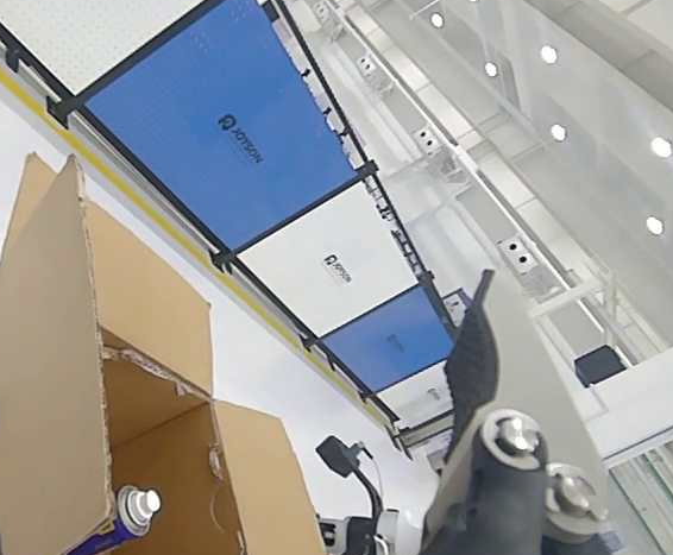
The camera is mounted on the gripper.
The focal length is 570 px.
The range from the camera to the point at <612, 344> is 732.3 centimetres.
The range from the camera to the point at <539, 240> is 761.9 centimetres.
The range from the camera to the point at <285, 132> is 322.7 centimetres.
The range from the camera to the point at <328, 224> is 386.4 centimetres.
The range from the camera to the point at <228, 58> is 274.9 centimetres.
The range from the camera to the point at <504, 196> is 762.9 centimetres.
